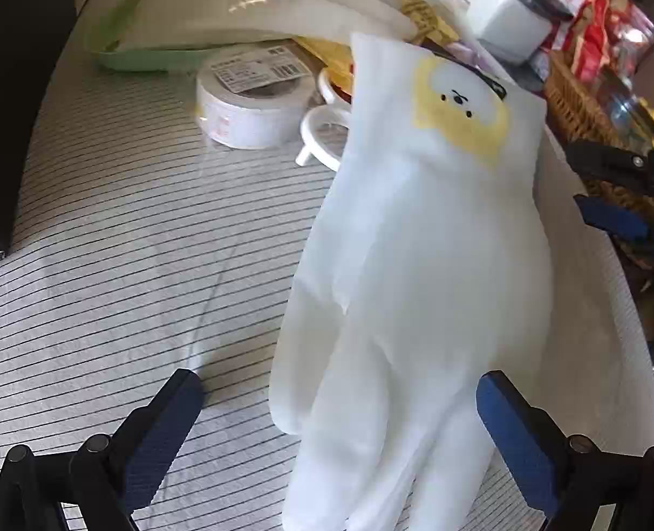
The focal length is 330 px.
Query: what is distance of the white glove @ (426, 274) to the camera
(in cm) No need to be exact.
Result: 12
Query: Could you check if the tape roll @ (255, 98) is closer to the camera than 9 cm? (yes/no)
Result: No.
Query: The spot at (341, 158) is how far from the camera (cm)? No need to be exact.
Result: 14
Query: In this picture, how far from the camera is the spot at (341, 441) (cm)? No need to be exact.
Result: 11
Query: The striped tabletop @ (126, 264) is how far from the camera (cm)? No need to be exact.
Result: 13
Query: how far the white glove @ (426, 274) from the tape roll @ (255, 98)
(in cm) No need to be exact.
Result: 11
